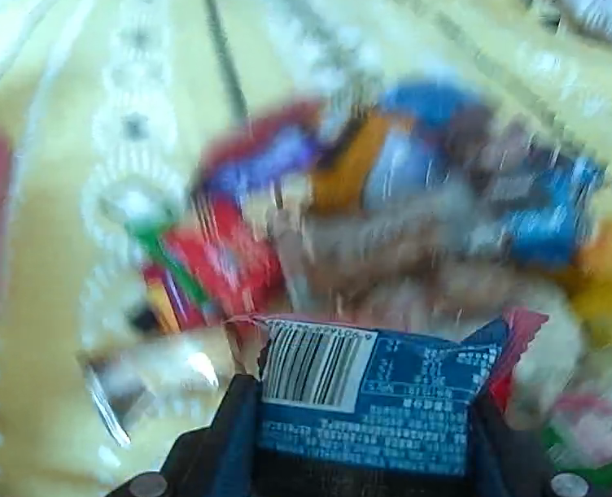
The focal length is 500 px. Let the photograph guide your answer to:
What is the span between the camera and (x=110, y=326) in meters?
0.242

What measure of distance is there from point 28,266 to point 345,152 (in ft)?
0.655

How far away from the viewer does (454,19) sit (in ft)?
2.249

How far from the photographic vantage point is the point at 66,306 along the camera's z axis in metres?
0.248

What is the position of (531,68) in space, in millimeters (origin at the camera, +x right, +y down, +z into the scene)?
(290, -241, 578)

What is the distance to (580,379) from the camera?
8.92 inches

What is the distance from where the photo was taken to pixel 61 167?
1.094ft

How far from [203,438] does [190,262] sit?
6.75 inches

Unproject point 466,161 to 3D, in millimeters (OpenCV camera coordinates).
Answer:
(86, -48, 258)

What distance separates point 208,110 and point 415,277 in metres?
0.259

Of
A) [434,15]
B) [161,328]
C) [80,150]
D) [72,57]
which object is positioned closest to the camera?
[161,328]

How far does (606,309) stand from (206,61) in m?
0.431

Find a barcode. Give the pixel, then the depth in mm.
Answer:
(316, 365), 101 mm

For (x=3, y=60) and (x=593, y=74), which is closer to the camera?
(x=3, y=60)

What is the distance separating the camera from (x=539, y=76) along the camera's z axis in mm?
562

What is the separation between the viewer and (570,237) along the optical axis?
9.42 inches

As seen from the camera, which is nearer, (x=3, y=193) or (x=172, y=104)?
(x=3, y=193)

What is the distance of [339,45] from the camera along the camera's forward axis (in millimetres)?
559
